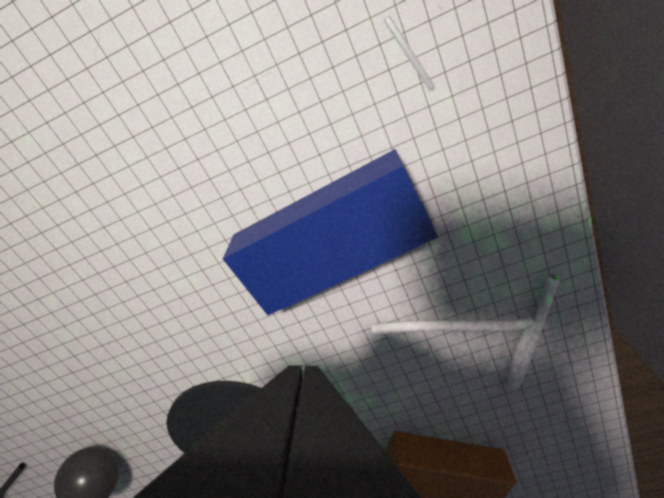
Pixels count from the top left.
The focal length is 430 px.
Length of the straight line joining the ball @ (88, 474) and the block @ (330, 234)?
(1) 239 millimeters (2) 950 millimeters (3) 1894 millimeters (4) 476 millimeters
(1) 239 millimeters
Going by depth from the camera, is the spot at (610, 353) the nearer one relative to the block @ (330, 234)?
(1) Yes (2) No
(2) No
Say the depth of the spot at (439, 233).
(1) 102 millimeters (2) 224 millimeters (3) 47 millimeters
(2) 224 millimeters
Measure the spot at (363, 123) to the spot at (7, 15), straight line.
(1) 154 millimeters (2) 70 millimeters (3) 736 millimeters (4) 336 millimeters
(1) 154 millimeters
